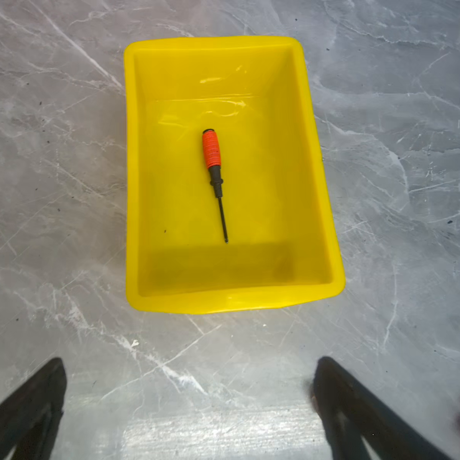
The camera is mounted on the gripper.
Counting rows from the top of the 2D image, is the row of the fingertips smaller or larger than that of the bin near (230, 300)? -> Larger.
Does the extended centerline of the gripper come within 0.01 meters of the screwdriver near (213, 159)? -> No.
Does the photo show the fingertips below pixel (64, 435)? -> No.
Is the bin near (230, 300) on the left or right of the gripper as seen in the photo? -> right
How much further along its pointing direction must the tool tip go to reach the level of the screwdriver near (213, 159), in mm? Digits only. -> 238
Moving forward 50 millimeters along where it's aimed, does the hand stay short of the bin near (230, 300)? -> Yes.
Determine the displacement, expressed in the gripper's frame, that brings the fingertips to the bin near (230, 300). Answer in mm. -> 32 to the right / 56 down / 99 forward
